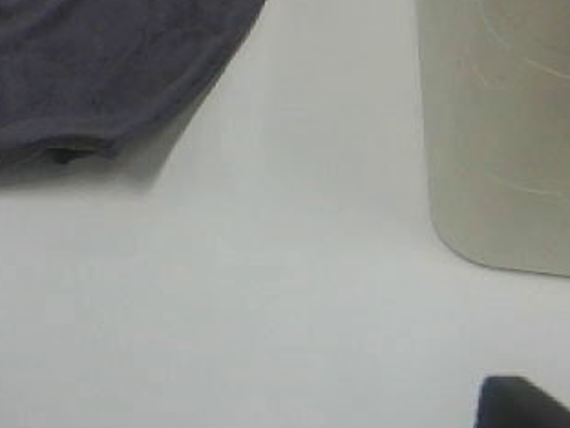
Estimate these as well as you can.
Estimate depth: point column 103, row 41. around 21.3 in
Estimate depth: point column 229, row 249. around 17.7 in
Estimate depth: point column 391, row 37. around 22.5 in
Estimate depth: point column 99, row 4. around 22.2 in
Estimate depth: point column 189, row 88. around 20.4 in
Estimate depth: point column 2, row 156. around 17.5 in
